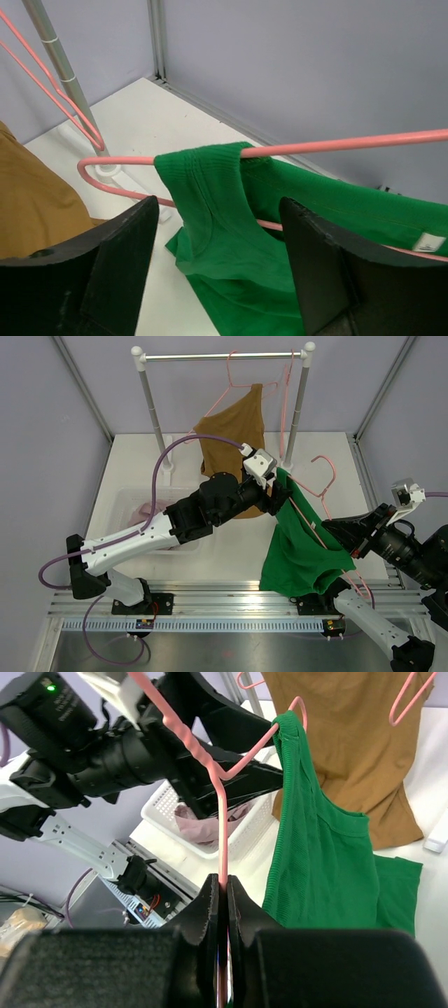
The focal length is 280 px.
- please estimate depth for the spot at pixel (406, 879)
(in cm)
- 49.5 centimetres
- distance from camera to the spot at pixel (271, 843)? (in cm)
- 68.0 centimetres
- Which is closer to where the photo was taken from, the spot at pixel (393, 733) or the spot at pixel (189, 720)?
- the spot at pixel (189, 720)
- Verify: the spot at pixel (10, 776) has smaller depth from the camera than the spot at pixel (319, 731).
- yep
